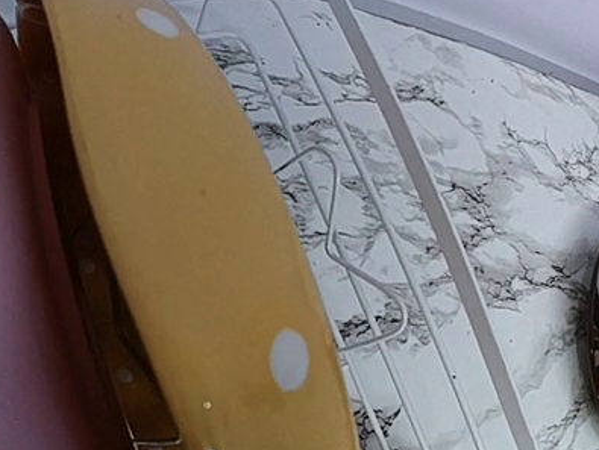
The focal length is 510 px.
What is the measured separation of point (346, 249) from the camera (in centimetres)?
29.2

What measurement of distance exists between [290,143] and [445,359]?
0.16m

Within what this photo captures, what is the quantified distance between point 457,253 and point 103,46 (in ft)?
0.48

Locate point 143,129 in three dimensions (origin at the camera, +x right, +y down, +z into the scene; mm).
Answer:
(-20, -12, 64)

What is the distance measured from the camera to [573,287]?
366mm

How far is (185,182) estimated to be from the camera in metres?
0.07

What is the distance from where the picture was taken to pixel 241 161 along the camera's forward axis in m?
0.07

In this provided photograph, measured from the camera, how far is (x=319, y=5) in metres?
0.34

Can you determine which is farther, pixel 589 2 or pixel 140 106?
pixel 589 2

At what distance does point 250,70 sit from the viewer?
30.3 cm

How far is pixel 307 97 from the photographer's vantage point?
1.028ft

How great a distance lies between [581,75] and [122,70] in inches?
21.21

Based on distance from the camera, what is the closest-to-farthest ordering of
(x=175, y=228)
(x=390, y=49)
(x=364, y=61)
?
(x=175, y=228), (x=364, y=61), (x=390, y=49)

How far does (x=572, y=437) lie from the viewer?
1.059ft

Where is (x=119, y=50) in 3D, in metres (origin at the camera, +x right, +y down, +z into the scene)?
(-0.026, -0.025, 0.067)

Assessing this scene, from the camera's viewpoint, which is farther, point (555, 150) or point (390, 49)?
point (555, 150)

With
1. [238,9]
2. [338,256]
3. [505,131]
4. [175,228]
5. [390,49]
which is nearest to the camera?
[175,228]

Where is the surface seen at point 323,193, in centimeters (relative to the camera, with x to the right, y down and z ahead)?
(1.4, -1.9, 29.8)

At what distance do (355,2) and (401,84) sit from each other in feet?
0.24

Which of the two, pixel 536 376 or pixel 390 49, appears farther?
pixel 390 49

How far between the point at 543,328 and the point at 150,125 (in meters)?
0.35

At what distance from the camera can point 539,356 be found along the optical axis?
0.33m

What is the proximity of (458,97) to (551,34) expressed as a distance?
16.3 centimetres
